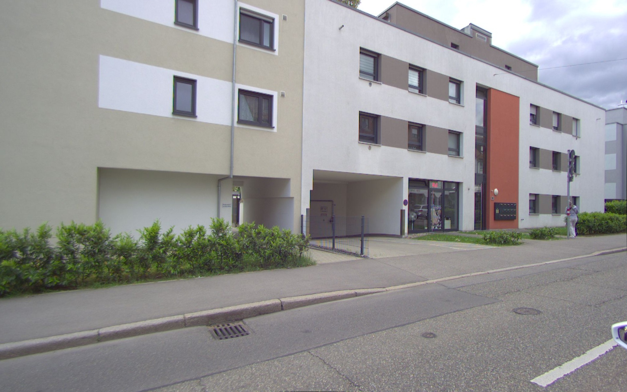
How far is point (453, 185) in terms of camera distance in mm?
19105

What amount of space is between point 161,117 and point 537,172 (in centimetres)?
2348

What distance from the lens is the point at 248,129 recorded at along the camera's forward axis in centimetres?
1173

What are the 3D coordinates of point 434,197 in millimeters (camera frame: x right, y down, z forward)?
(7414, -80, 20043)

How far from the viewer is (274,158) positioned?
12.3m

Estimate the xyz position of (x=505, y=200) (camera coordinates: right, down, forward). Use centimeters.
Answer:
(1191, 14, 2017)

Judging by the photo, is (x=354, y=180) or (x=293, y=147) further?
(x=354, y=180)

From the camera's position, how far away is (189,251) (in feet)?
20.9

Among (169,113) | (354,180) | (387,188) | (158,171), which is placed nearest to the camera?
(169,113)

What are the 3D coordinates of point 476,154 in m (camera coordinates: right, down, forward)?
(10.55, -2.80, 21.16)

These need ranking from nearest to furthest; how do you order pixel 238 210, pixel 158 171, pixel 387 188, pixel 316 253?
pixel 316 253
pixel 158 171
pixel 387 188
pixel 238 210

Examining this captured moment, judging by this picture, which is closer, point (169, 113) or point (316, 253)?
point (316, 253)

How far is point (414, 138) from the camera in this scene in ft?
59.5

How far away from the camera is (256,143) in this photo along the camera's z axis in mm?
11896

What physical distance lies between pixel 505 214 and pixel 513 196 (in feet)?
5.17

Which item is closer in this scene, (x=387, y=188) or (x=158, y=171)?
(x=158, y=171)

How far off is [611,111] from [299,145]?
3928 centimetres

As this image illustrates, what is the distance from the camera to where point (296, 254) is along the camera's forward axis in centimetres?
782

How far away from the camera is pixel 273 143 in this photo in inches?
483

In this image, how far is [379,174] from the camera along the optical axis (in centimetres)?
1555

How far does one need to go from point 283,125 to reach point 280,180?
2234mm

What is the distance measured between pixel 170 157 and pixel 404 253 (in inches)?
309

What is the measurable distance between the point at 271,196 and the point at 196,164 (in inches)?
182
